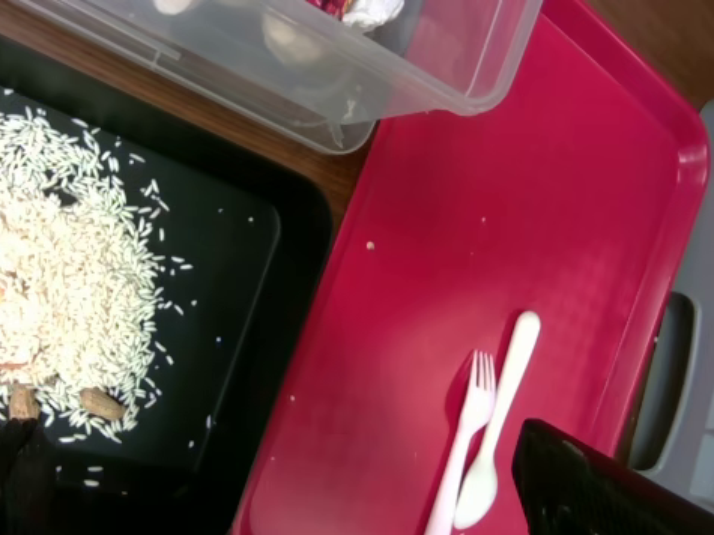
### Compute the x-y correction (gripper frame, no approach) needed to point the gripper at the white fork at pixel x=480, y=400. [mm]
131 mm right, then 150 mm down

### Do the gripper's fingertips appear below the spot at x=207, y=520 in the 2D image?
no

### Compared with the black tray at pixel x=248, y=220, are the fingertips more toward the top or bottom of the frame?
bottom

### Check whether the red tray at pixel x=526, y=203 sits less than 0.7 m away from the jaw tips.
yes

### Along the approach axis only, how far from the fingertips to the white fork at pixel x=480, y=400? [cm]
~18.6 cm

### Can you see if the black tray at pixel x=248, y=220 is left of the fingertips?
yes

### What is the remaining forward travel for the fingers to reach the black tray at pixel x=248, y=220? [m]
~0.168 m

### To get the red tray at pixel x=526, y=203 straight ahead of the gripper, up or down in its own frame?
down

